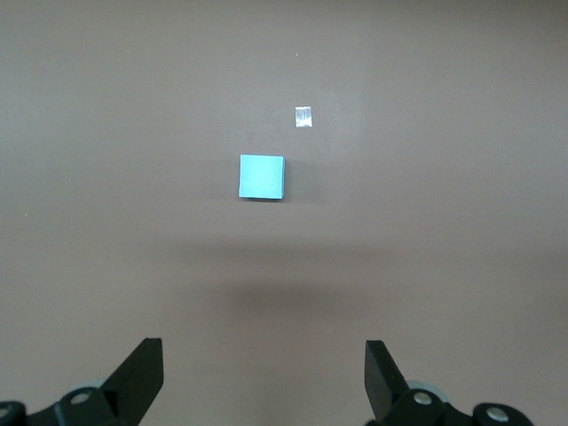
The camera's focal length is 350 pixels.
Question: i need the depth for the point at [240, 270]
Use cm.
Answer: About 56.7 cm

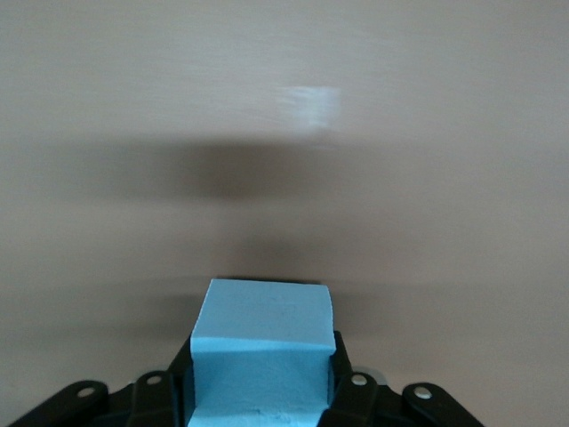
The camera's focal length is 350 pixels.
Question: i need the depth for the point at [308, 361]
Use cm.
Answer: About 13.3 cm

